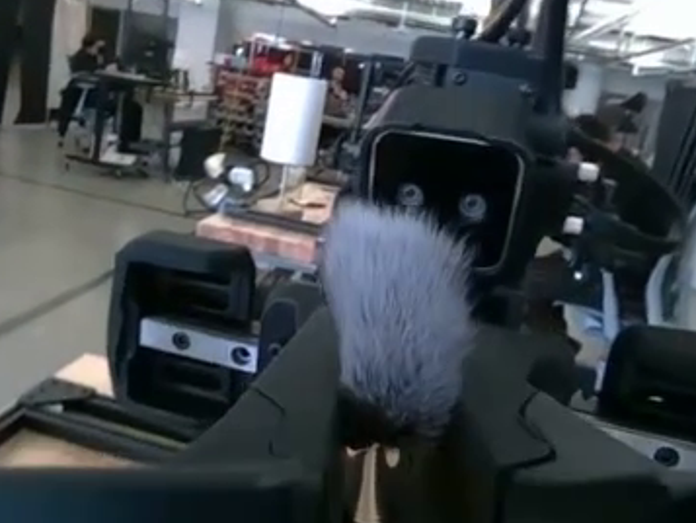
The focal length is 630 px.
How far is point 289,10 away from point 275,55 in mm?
383

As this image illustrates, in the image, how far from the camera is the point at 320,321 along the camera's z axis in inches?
3.91

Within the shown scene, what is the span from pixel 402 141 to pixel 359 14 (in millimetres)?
5250

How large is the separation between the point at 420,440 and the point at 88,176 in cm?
554.6

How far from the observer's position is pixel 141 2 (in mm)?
4999

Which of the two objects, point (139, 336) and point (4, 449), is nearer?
point (139, 336)

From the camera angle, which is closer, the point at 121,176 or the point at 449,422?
the point at 449,422

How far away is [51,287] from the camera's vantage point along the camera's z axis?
3068 mm

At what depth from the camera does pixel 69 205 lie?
438.1 cm

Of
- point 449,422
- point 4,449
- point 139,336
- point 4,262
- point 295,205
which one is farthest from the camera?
point 4,262

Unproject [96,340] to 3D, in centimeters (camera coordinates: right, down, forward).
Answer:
(-106.9, 33.4, 265.7)

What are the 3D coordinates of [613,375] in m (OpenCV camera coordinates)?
(0.073, 0.031, 0.178)

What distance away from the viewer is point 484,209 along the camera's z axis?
0.184m

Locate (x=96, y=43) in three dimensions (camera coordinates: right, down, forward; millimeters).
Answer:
(-2076, -1794, 5051)

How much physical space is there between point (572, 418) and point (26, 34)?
577.0 centimetres

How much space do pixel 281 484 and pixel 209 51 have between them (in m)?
5.496

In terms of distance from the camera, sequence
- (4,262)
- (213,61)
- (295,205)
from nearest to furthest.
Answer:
(295,205), (4,262), (213,61)

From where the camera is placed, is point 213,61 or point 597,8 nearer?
point 597,8

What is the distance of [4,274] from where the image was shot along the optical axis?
10.233ft

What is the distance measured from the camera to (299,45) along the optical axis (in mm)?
5000

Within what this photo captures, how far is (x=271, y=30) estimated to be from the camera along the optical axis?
505.9 centimetres

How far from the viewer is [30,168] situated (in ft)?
16.378

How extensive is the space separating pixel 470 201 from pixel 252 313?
0.076 metres
